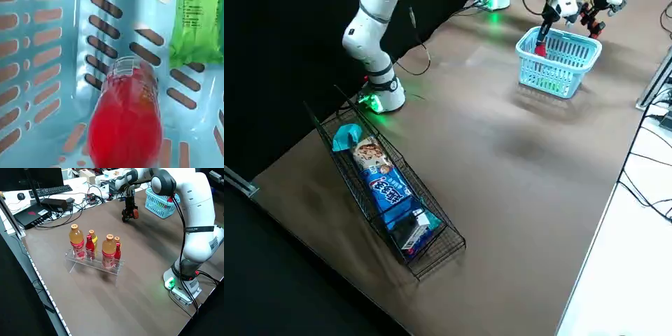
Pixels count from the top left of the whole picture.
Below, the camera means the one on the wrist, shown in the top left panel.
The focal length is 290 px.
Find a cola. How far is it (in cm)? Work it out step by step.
Position in the image: (122, 124)
Edges: (89, 149), (154, 160)
Span in the image = √((154 − 89)² + (160 − 149)²) = 66 px
Actual span ≈ 3.7 cm
Distance from the camera = focal length × actual span ÷ span in the image = 290 × 3.7 ÷ 66 = 16.3 cm
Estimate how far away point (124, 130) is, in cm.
16.1
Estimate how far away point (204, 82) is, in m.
0.313
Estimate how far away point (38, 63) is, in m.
0.261
